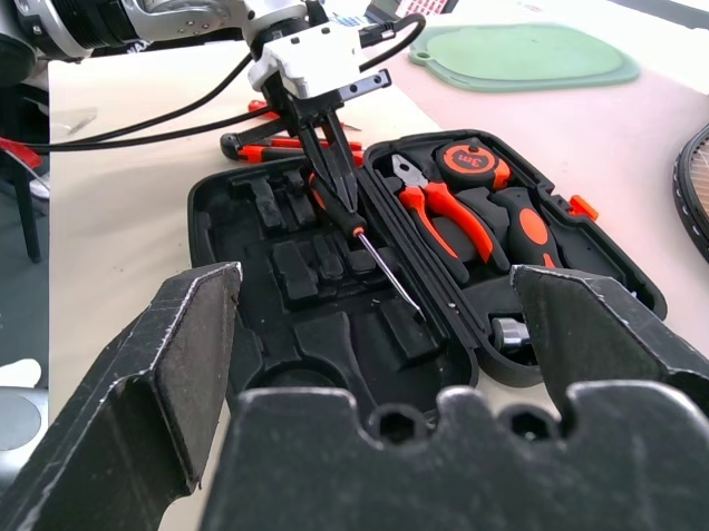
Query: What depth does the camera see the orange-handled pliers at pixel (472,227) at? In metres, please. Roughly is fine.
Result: 0.33 metres or so.
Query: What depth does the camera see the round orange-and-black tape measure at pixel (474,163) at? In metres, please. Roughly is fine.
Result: 0.38 metres or so.
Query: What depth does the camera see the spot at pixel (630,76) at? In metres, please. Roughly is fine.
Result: 0.59 metres or so.
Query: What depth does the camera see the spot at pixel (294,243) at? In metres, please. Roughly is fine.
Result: 0.31 metres or so.
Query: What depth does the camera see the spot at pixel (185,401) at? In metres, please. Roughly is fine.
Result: 0.07 metres or so.
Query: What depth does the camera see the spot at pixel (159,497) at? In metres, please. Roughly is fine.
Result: 0.06 metres or so.
